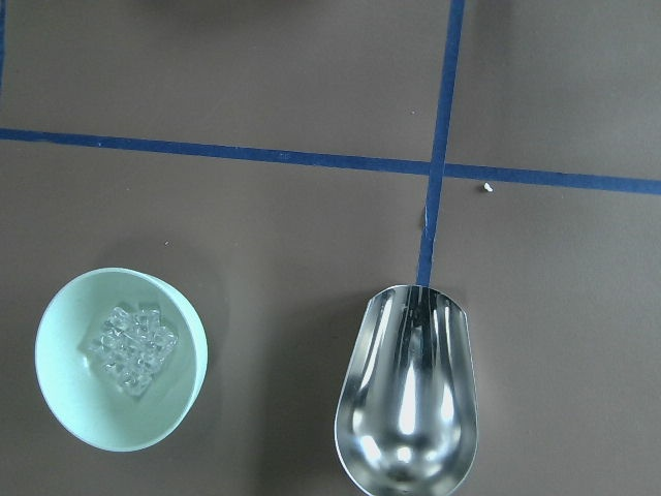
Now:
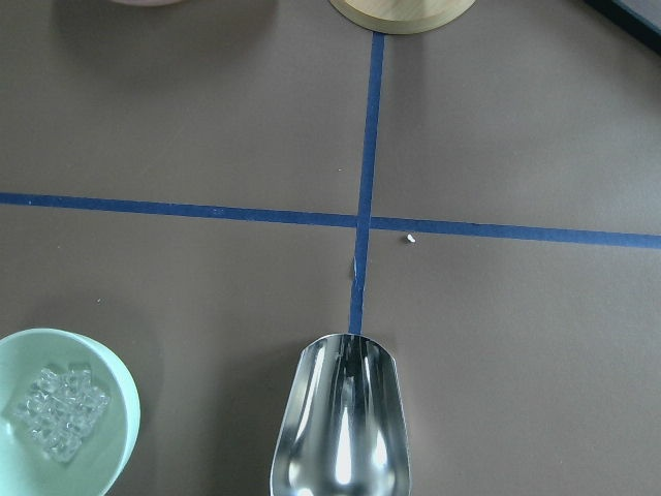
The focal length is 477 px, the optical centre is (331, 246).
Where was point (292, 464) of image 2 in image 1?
[356, 412]
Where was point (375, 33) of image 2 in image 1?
out of view
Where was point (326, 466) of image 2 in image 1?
[390, 416]
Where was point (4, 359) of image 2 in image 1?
[80, 296]
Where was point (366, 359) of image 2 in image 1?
[434, 311]
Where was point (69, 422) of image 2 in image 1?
[140, 358]
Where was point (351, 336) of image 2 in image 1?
[419, 288]
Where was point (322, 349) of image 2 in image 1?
[389, 300]
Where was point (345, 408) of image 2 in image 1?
[411, 360]
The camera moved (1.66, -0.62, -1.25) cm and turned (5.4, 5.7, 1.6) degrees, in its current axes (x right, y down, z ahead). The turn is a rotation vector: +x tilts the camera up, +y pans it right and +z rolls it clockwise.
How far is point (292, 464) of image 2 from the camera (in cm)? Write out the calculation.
Same point in image 1: (356, 412)
Lens distortion: small
With the camera's turn undone = (356, 412) rotated by (-5.4, -5.7, -1.6) degrees = (314, 464)
Disparity in x = 314 - 292 = 22 px
Pixels from centre = 314 - 331 = -17 px
Depth = (focal length * move right - pixels from centre * move ahead) / disparity = (477 * 1.66 - (-17) * (-1.25)) / 22 = (791.82 - 21.25) / 22 = 770.57 / 22 = 35.0 cm
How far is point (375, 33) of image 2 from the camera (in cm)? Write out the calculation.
Same point in image 1: out of view, so can't triangulate
Depth by eye ~ 39.7 cm
